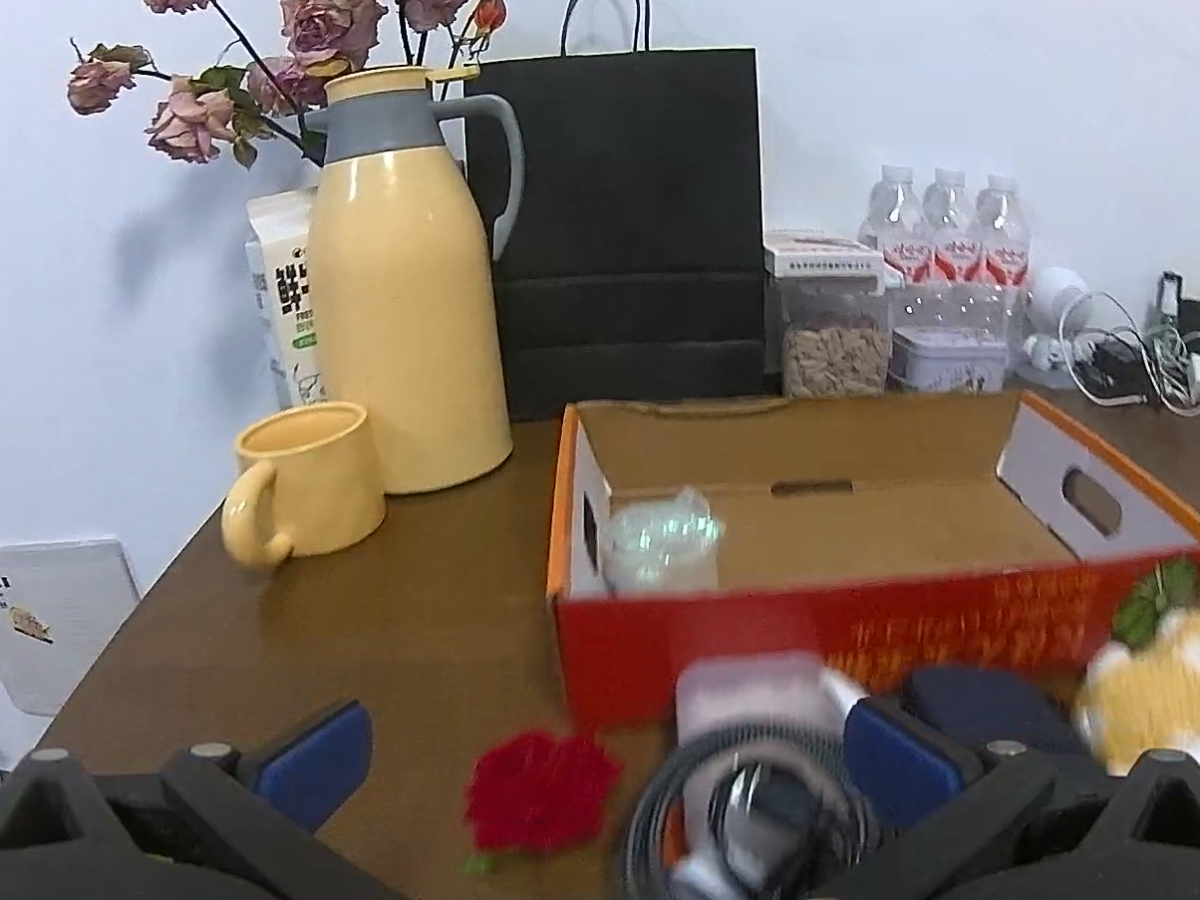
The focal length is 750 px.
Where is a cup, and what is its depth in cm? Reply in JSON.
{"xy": [660, 544], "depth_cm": 35.1}
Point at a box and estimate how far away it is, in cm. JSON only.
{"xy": [884, 624], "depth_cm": 28.3}
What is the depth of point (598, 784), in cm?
25.3
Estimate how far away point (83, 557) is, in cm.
85.3
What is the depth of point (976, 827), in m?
0.073
